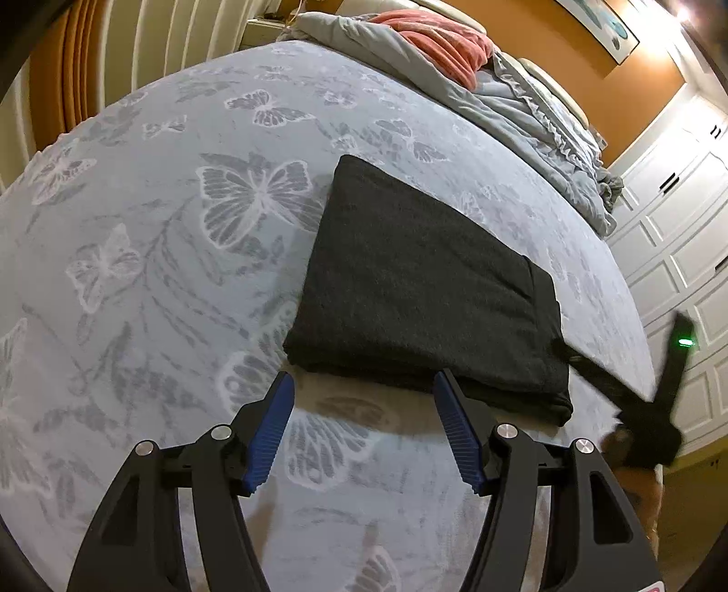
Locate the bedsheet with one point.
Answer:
(159,273)

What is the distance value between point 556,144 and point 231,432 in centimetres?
152.9

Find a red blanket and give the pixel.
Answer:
(446,41)

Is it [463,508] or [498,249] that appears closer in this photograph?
[463,508]

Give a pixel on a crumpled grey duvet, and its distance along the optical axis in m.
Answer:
[523,114], 0.889 m

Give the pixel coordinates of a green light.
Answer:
(685, 342)

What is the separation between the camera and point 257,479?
0.216ft

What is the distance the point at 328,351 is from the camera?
0.528 ft

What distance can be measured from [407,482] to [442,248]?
0.192 metres

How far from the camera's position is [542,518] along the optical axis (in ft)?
0.605

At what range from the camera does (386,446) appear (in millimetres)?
171

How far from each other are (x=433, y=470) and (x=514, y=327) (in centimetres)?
14.9

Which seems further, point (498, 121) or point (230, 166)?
point (498, 121)

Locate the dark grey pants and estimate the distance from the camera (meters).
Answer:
(419, 291), 0.206 meters

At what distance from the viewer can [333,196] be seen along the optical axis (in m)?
0.224

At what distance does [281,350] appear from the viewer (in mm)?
173

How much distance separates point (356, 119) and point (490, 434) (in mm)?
470

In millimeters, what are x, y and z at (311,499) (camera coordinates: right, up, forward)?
(-32, -114, 135)

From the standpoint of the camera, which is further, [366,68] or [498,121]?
[498,121]

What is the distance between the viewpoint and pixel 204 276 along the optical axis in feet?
0.562

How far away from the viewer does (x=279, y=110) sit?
0.315 m

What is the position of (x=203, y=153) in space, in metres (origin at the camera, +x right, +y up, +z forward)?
(-0.165, 0.155, 0.223)
